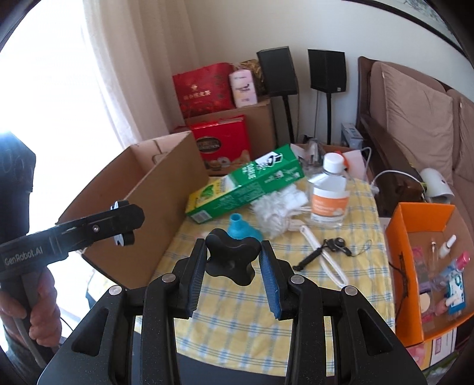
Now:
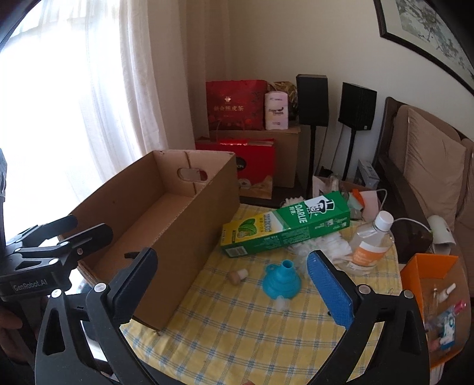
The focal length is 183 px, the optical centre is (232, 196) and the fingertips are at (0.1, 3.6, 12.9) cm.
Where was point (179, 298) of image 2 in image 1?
[154, 264]
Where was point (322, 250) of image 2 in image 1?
[277, 202]
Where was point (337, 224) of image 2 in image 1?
[289, 175]
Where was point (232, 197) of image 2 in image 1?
[196, 171]
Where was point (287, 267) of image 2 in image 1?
[234, 219]
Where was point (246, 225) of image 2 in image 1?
[206, 191]
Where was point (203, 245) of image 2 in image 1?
[172, 215]
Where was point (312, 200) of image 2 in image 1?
[263, 158]
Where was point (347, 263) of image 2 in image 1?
[309, 214]
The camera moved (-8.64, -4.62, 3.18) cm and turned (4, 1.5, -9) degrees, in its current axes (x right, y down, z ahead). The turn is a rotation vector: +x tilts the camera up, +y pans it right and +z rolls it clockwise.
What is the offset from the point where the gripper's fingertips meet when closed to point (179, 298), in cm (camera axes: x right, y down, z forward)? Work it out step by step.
In image 1: (154, 264)
Lens distortion: too large to triangulate
Depth: about 25.7 cm
Right of the camera: about -8.7 cm
Down from the camera: about 16.6 cm
From the fingertips = (right, down, depth) - fingertips = (-8.7, 16.6, 25.7) - (0.1, 3.6, 12.9) = (-8.8, 13.0, 12.8) cm
Between the fingers? no
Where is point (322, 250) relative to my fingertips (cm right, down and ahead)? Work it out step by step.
In image 1: (277, 202)
Lens distortion: too large to triangulate
Depth: about 26.7 cm
Right of the camera: about 15.0 cm
Down from the camera: about 8.8 cm
From the fingertips = (right, down, depth) - fingertips = (15.0, 8.8, 26.7) - (0.1, 3.6, 12.9) = (14.9, 5.2, 13.8) cm
Between the fingers? no
